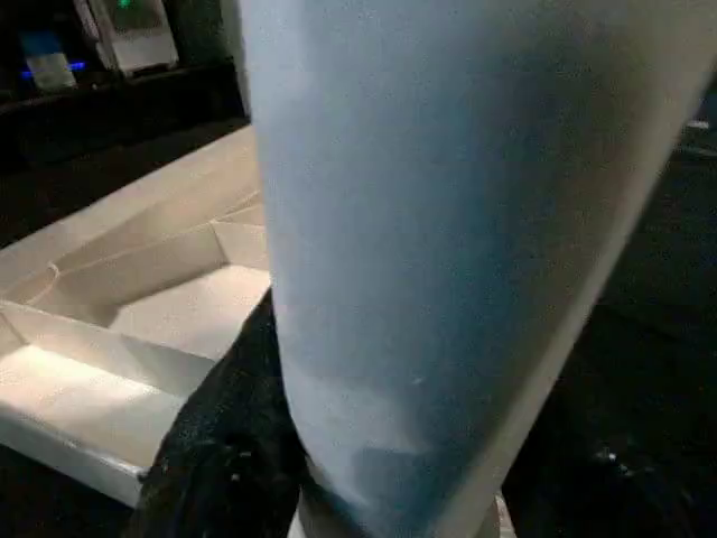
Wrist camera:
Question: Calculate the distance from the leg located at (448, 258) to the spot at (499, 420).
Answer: 3.1 centimetres

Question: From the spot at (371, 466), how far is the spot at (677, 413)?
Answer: 20.6 centimetres

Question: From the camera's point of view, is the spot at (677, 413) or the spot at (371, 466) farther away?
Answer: The spot at (677, 413)

